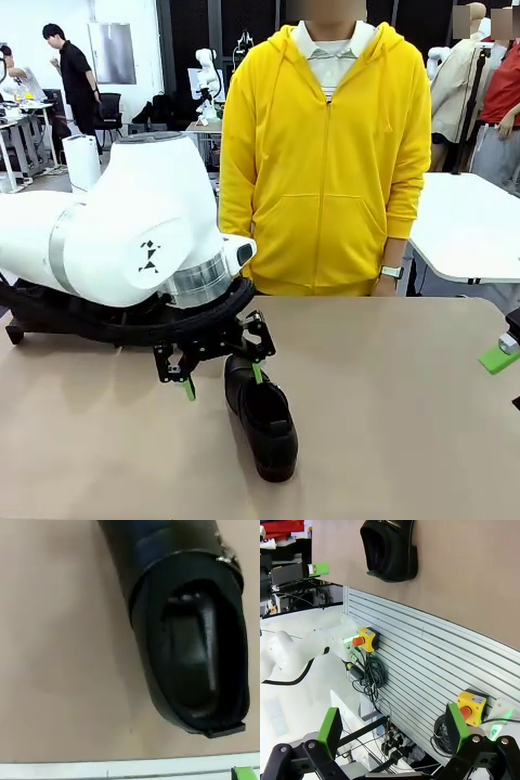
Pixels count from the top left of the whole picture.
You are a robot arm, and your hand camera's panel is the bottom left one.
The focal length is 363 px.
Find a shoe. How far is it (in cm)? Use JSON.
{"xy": [179, 578], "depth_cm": 19.2}
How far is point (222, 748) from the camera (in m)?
0.347
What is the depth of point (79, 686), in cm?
30.1
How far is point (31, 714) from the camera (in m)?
0.301
